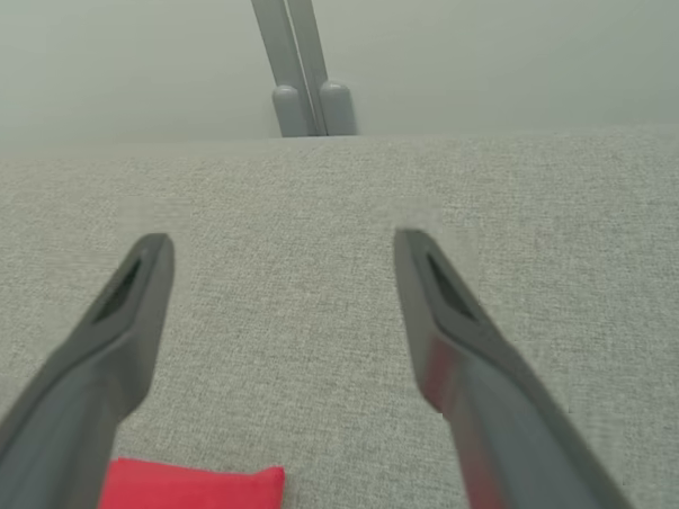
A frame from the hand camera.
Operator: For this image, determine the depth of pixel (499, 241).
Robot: ~30.7 centimeters
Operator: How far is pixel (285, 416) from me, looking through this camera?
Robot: ~25.5 centimeters
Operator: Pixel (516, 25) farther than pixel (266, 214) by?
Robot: ~27.2 centimeters
